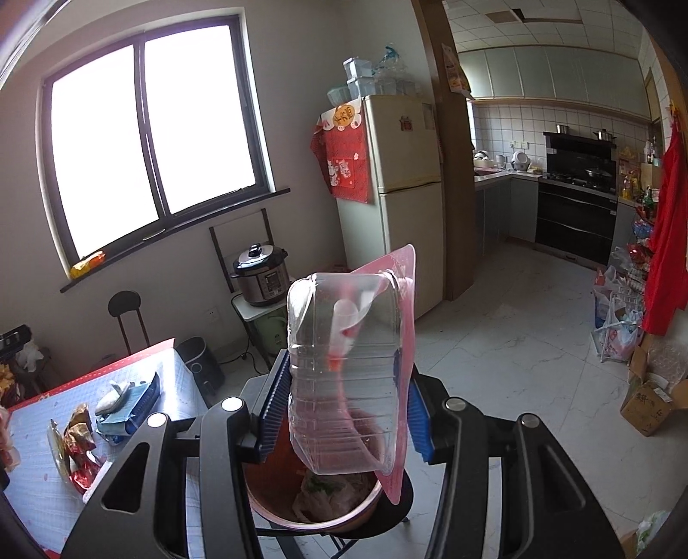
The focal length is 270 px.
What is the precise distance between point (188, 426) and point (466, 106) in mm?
1938

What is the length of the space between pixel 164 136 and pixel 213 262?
2.863 feet

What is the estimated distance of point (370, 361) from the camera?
0.106 m

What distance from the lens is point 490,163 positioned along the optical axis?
2.509 m

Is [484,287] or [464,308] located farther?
[484,287]

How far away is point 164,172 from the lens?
47.48 inches

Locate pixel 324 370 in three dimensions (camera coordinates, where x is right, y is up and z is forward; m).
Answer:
(-0.007, -0.034, 0.103)

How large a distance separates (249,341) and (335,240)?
933 mm

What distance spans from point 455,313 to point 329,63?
1981 millimetres

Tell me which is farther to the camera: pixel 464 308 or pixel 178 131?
pixel 464 308

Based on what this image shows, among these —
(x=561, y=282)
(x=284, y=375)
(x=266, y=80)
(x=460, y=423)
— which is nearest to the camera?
(x=460, y=423)

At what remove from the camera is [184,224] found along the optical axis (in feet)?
4.133

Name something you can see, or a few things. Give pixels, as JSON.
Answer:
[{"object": "brown bin", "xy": [275, 511]}]

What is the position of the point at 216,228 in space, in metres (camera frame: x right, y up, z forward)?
(-0.731, 0.332, 1.392)

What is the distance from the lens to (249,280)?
4.084 ft

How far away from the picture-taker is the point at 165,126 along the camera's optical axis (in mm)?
1100

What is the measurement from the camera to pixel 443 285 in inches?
70.42

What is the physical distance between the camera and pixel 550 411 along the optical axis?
87.2cm
